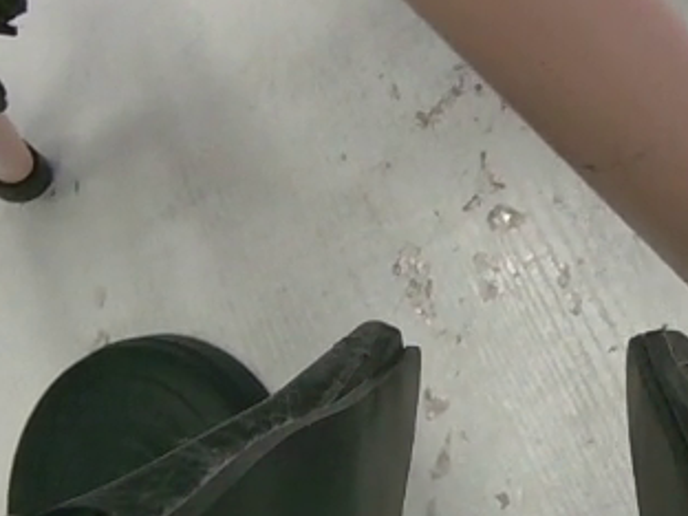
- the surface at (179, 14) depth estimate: 332 millimetres
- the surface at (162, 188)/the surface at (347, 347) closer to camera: the surface at (347, 347)
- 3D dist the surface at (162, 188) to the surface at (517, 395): 142 millimetres
